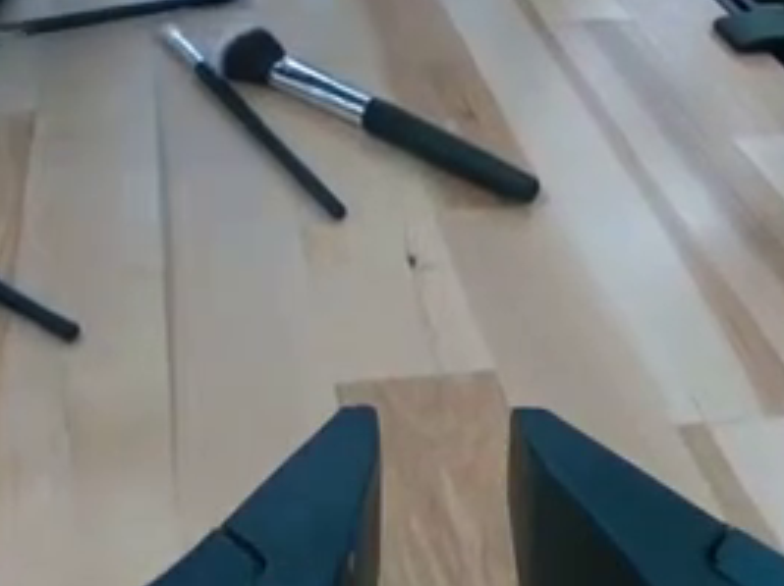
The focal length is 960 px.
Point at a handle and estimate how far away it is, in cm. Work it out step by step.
Pixel: (393, 122)
Edges: (367, 112), (536, 196)
Span in pixels = √((536 − 367)² + (196 − 112)²) = 189 px
Actual span ≈ 7.0 cm
Depth = focal length × actual span / span in pixels = 960 × 7.0 / 189 = 35.6 cm
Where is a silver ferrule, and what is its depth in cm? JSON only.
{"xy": [175, 42], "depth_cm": 39.2}
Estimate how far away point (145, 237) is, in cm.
30.3
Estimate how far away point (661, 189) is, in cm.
34.3
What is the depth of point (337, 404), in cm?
25.7
